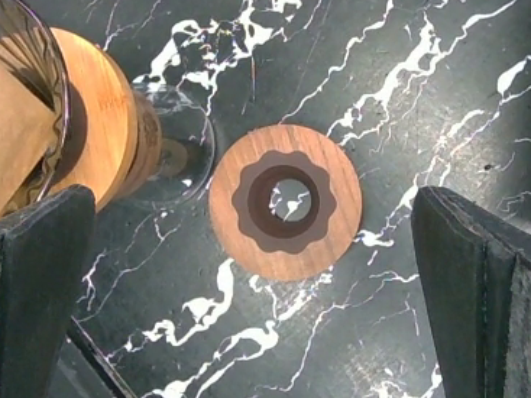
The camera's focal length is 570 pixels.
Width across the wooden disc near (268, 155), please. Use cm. 9.8 centimetres
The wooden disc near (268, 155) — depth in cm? 36.9 centimetres
